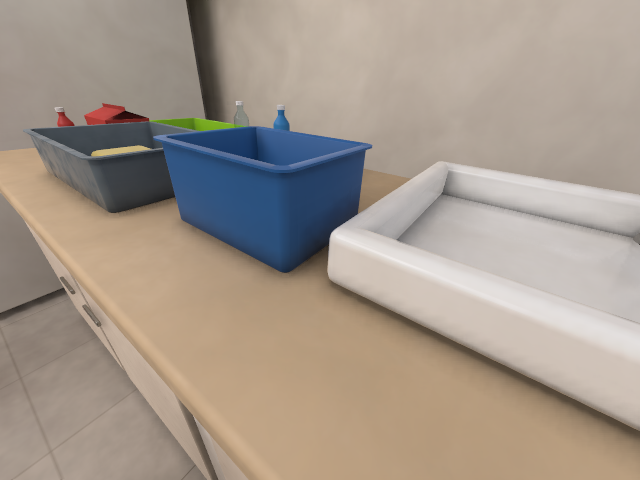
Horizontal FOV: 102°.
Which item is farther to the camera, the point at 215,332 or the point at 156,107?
the point at 156,107

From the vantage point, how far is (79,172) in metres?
0.621

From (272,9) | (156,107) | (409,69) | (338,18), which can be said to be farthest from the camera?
(156,107)

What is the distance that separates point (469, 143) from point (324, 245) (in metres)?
1.118

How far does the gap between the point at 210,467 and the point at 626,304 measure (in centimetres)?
98.6

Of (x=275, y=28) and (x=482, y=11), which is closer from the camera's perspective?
(x=482, y=11)

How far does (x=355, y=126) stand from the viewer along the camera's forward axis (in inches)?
60.51

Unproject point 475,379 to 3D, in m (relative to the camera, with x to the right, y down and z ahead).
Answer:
(0.173, 0.156, 0.290)

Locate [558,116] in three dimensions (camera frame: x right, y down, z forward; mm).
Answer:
(945, -489, 1029)

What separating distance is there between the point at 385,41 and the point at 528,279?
1342mm

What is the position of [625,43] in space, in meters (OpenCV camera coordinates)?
(1.024, -0.659, 0.870)

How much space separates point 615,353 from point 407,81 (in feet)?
4.571

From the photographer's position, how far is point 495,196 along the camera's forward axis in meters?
0.704

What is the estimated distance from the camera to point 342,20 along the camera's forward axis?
135.5 cm

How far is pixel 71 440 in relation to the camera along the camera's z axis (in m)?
0.971

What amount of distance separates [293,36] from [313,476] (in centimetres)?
194.4

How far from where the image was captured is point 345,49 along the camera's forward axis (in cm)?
140.2

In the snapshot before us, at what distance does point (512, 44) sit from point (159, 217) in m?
1.408

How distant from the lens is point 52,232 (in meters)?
0.525

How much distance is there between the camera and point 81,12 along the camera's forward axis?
50.91 inches

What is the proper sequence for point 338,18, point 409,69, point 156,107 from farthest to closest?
point 156,107 > point 338,18 > point 409,69

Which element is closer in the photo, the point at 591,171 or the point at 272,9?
the point at 591,171

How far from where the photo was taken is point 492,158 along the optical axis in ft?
3.960
